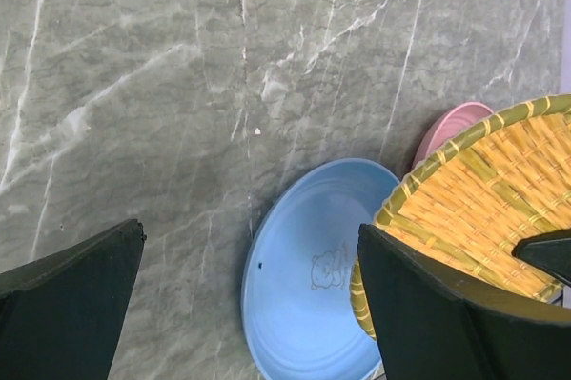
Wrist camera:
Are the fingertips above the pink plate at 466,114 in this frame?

no

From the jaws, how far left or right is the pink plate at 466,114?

right 22.2cm

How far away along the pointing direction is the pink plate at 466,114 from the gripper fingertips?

23.8cm

